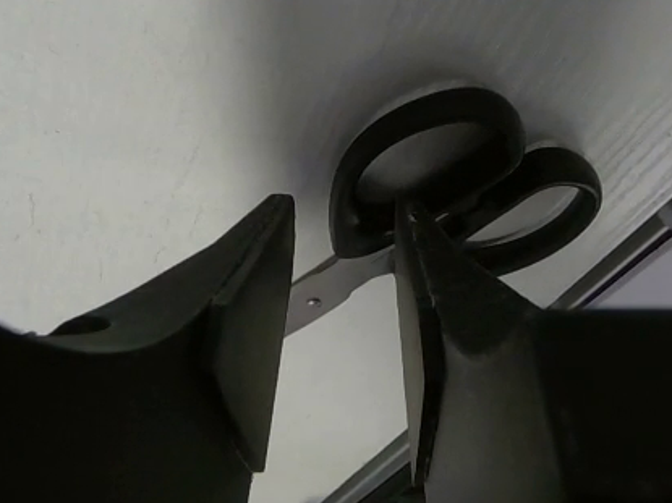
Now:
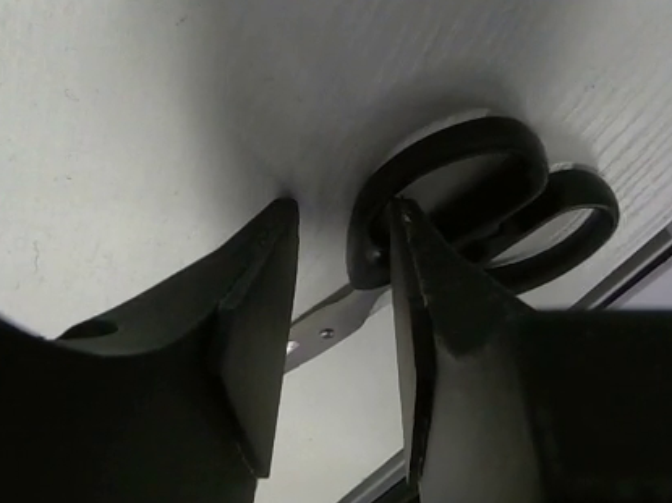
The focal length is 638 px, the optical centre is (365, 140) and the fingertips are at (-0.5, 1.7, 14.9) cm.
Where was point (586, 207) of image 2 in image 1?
[568, 186]
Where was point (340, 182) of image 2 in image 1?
[320, 147]
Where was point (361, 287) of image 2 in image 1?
[344, 255]
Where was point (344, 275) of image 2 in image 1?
[328, 244]
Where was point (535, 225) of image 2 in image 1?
[514, 201]
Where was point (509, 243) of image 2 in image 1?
[489, 218]
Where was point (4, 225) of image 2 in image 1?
[0, 175]
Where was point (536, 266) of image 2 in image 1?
[524, 246]
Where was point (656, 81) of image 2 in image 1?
[633, 56]
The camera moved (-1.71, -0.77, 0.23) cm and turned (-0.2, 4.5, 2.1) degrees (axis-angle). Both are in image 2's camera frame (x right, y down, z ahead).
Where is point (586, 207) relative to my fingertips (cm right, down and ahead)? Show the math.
Same point in image 1: (568, 186)
Lens distortion: small
Without the rotation = (568, 186) rotated by (0.2, -4.5, -2.1) degrees = (515, 176)
Parallax in x = 515 - 586 = -71 px
Pixels from centre = 515 - 365 = 150 px
Depth = (focal length · move right - pixels from centre · move ahead) / parallax = (638 · (-1.71) - 150 · 0.23) / (-71) = (-1090.98 - 34.5) / (-71) = -1125.48 / (-71) = 15.9 cm
Right of the camera = (x - centre x) · depth / focal length = (586 - 365) · 15.9 / 638 = 5.5 cm
Down from the camera = (y - centre y) · depth / focal length = (207 - 140) · 15.9 / 638 = 1.7 cm
Offset = (right, down, depth) - fingertips = (5.5, 1.7, 15.9) - (-0.5, 1.7, 14.9) = (6.0, 0.0, 1.0) cm
Between the fingers? no
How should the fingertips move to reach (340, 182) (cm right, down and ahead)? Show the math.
Same point in image 1: (320, 147)
Lens distortion: small
Without the rotation = (320, 147) rotated by (0.2, -4.5, -2.1) degrees = (270, 147)
Parallax in x = 270 - 340 = -70 px
Pixels from centre = 270 - 365 = -95 px
Depth = (focal length · move right - pixels from centre · move ahead) / parallax = (638 · (-1.71) - (-95) · 0.23) / (-70) = (-1090.98 - (-21.85)) / (-70) = -1069.13 / (-70) = 15.3 cm
Right of the camera = (x - centre x) · depth / focal length = (340 - 365) · 15.3 / 638 = -0.6 cm
Down from the camera = (y - centre y) · depth / focal length = (182 - 140) · 15.3 / 638 = 1.0 cm
Offset = (right, down, depth) - fingertips = (-0.6, 1.0, 15.3) - (-0.5, 1.7, 14.9) = (-0.1, -0.7, 0.4) cm
Between the fingers? maybe
